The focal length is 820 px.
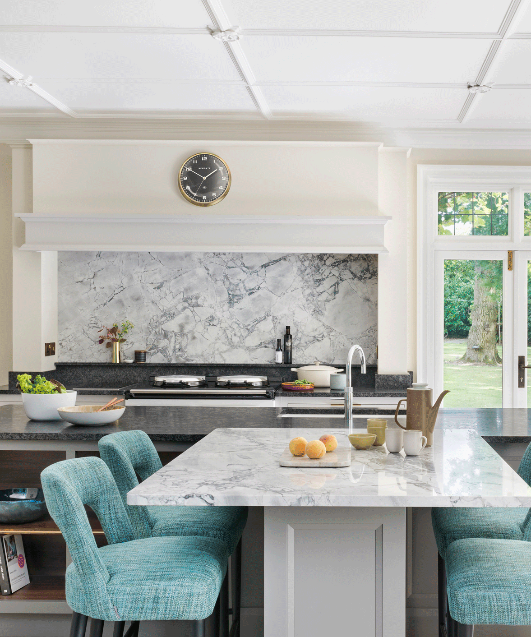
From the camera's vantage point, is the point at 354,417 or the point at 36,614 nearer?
the point at 36,614

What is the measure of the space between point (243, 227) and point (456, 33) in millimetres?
2058

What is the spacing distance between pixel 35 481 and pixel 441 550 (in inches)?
74.5

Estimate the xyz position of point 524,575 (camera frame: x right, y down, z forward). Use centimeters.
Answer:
(69, 69, 209)

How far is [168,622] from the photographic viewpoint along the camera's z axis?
11.0 ft

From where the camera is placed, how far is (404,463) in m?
2.41

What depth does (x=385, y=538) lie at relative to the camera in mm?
2076

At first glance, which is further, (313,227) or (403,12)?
(313,227)

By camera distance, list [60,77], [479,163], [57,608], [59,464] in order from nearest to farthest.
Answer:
1. [59,464]
2. [57,608]
3. [60,77]
4. [479,163]

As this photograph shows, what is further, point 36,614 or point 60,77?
point 60,77

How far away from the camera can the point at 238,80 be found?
4.84 metres

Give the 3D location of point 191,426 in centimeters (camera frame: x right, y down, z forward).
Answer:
(-31, 45, 342)

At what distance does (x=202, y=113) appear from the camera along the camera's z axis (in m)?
5.63

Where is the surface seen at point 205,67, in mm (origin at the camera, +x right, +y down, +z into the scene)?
(-318, -1346, 4606)

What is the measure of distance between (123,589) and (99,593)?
64mm

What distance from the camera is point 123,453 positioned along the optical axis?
273 cm

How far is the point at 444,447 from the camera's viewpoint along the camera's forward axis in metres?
2.71

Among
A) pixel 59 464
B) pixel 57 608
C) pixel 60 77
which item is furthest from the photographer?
pixel 60 77

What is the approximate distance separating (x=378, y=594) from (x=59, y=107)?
4359mm

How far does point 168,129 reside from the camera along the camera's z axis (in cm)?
584

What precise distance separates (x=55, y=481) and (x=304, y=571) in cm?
69

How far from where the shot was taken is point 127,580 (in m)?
2.16

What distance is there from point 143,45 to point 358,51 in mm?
1081
